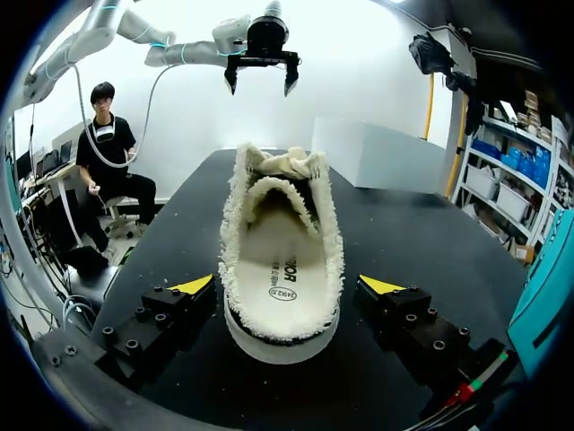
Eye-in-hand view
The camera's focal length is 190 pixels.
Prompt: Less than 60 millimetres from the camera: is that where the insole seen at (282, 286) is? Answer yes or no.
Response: No

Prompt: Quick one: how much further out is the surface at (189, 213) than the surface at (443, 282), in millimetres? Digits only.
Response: 91

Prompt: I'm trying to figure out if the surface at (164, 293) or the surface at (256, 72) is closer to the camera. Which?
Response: surface at (164, 293)

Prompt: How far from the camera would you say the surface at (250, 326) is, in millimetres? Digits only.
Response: 73

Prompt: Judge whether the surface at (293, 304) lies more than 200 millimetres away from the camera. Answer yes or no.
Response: No

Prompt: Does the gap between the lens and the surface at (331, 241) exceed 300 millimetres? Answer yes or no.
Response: No

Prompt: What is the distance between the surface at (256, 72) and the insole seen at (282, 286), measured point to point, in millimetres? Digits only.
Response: 1573

